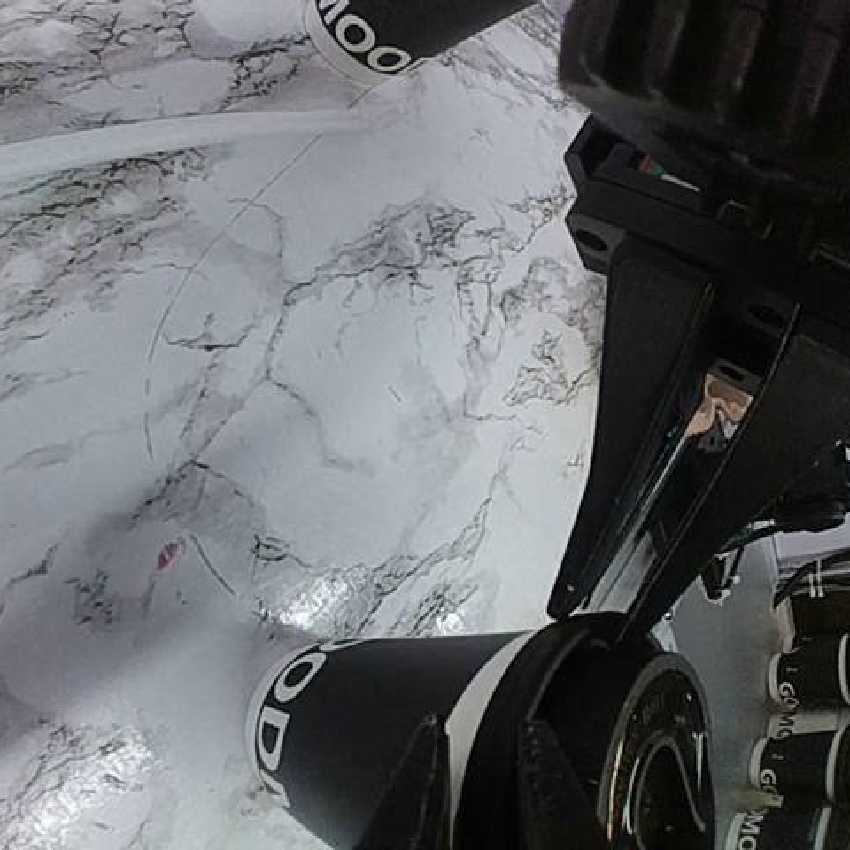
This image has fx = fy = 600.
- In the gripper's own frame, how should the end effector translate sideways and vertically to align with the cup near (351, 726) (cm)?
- 3.1cm to the left, 2.8cm down
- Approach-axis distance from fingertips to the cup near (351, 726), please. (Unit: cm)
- 2.5cm
